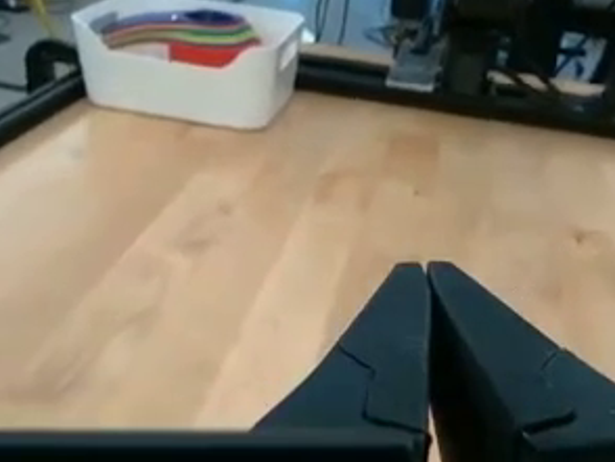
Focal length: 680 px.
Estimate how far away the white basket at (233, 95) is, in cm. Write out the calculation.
Actual size ≈ 19.9 cm
Edge pixels: (76, 41), (294, 75)
Size in pixels = √((294 − 76)² + (75 − 41)²) = 221 px
Distance = focal length × actual size / size in pixels = 680 × 19.9 / 221 = 61.2 cm
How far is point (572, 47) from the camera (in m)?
1.08
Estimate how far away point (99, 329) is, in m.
0.37
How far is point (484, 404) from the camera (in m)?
0.07
